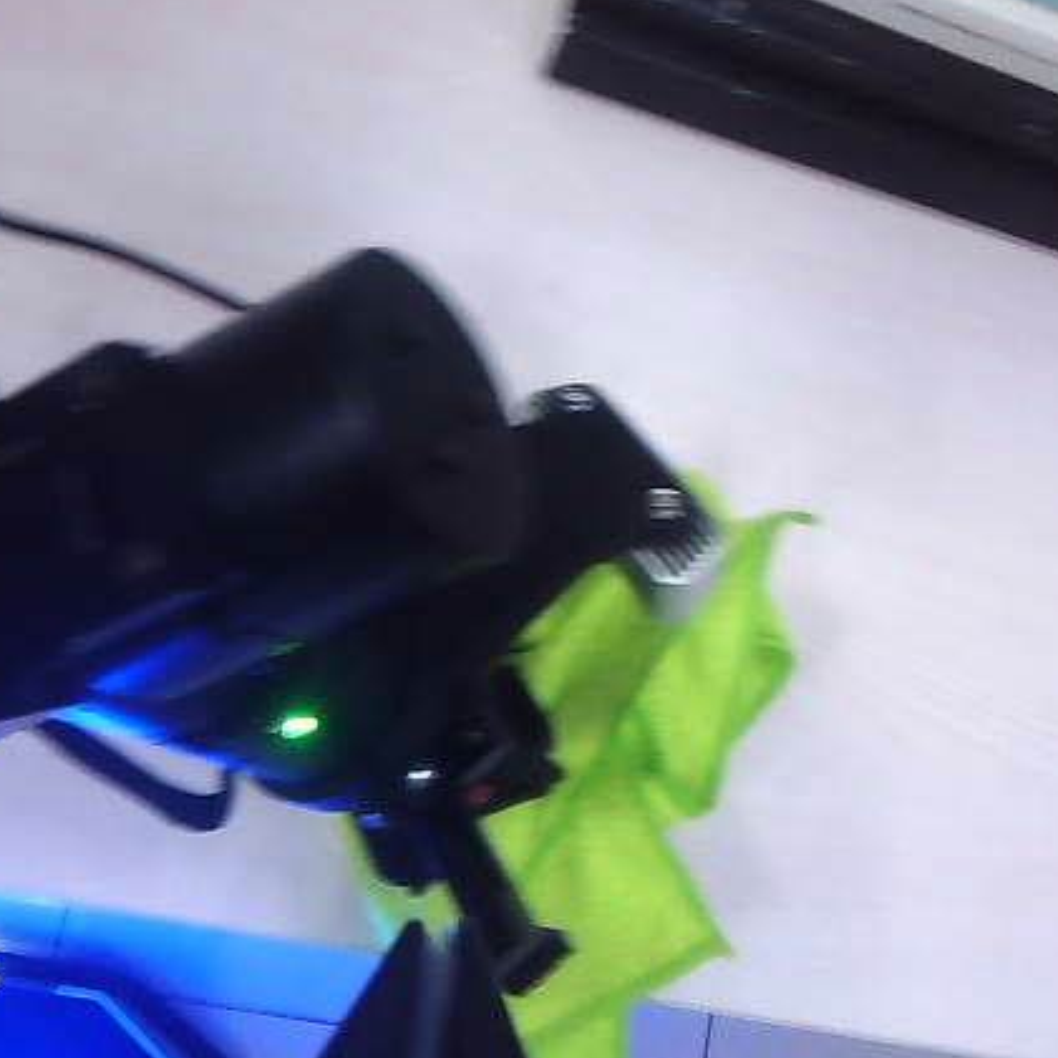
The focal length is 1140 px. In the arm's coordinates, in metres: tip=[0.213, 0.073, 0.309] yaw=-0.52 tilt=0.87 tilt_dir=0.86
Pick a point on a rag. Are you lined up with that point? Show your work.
Rag: at (668, 693)
Going straight down, the gripper lands at: (323, 865)
Error right in the image ≈ 0.102 m
Error up in the image ≈ 0.054 m
Image right, in the arm's axes = (cos(yaw), sin(yaw)) = (cos(-0.52), sin(-0.52)) = (0.868, -0.497)
Image up, in the arm's axes = (-sin(yaw), cos(yaw)) = (0.497, 0.868)
Move = error right · image right + error up · image up = 0.102 · (0.868, -0.497) + 0.054 · (0.497, 0.868) = (0.115, -0.004) m
New position = tip + move = (0.213, 0.073) + (0.115, -0.004) = (0.328, 0.069) m
Length of the move = √(0.115² + (-0.004)²) = 0.115 m
Lined up (within 0.02 m)? 0.115 ≥ 0.02, so no
